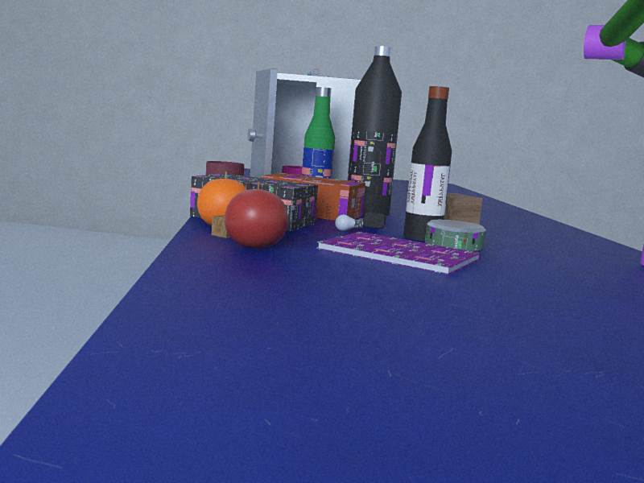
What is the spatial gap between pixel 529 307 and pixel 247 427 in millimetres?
380

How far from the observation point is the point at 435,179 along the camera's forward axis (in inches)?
36.93

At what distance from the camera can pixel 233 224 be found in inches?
30.20

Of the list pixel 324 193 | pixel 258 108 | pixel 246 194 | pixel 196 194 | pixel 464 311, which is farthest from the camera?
pixel 258 108

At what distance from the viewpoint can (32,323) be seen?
219.4 centimetres

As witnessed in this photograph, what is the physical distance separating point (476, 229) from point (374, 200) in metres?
0.32

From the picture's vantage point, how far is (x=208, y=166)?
3.782 ft

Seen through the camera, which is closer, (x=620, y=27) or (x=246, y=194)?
(x=246, y=194)

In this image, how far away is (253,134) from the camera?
4.044ft

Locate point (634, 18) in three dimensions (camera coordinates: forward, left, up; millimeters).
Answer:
(1092, -546, 390)

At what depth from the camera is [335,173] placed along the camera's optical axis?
4.364ft

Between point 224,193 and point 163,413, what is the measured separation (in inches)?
22.24

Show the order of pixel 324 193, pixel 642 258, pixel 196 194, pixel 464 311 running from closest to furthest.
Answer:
pixel 464 311 → pixel 642 258 → pixel 196 194 → pixel 324 193

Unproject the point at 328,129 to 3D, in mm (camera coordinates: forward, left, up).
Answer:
(1201, -12, 216)

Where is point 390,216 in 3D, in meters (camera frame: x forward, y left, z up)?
(1.186, -0.129, 0.047)

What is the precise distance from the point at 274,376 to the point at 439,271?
38.5cm

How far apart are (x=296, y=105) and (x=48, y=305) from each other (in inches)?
57.58

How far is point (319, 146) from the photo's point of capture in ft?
3.93

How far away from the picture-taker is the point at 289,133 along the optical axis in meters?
1.49

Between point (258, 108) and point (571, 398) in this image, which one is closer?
point (571, 398)

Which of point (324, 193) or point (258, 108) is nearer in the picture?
point (324, 193)

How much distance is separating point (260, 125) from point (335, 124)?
6.26 inches

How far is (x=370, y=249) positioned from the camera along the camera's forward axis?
0.81 metres
